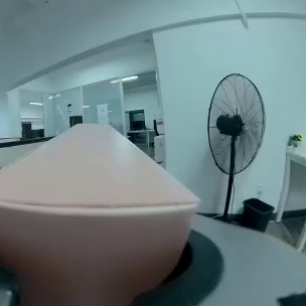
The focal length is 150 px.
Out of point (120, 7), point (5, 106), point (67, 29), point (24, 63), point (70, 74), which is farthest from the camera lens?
point (70, 74)

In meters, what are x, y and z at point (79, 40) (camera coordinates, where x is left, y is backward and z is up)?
(0.876, -1.530, 1.520)

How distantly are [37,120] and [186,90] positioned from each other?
428.2cm

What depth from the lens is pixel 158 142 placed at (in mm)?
2747

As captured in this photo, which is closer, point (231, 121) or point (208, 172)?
point (231, 121)

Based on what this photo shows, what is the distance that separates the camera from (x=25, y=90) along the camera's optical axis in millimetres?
2905

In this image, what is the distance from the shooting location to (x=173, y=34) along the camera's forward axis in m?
1.41

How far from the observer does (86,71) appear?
3.50 metres

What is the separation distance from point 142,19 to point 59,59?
4.289 ft

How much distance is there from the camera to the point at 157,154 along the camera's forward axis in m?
2.76

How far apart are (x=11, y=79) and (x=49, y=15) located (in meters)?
1.52

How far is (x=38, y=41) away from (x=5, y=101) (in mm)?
2178

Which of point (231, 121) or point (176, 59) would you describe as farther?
point (176, 59)

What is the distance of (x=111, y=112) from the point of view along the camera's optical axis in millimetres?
3668

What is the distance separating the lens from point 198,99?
60.55 inches

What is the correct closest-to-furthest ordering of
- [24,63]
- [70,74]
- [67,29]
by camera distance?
[67,29] < [24,63] < [70,74]

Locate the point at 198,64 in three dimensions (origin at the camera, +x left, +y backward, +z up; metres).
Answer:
(-0.512, -1.454, 0.846)

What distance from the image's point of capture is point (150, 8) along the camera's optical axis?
132.4 centimetres

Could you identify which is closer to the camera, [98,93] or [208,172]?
[208,172]

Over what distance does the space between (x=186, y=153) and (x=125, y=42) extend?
147.9cm

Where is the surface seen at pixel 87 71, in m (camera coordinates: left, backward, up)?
(1.637, -3.499, 2.226)

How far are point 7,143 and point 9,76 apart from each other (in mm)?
2403

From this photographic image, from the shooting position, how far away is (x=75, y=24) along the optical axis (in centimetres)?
147.7
